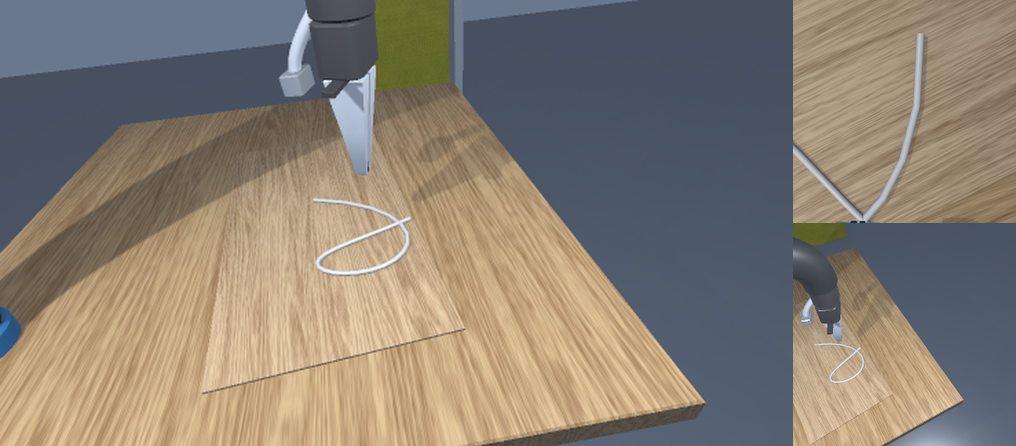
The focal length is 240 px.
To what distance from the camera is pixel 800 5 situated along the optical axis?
163 millimetres

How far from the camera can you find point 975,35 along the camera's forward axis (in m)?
0.19

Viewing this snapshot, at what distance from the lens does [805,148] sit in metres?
0.17

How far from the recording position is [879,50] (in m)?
0.18

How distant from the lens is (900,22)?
0.18 meters

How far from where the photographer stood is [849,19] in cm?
17.2

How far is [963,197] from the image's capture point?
0.20 metres

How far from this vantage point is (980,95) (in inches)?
7.81
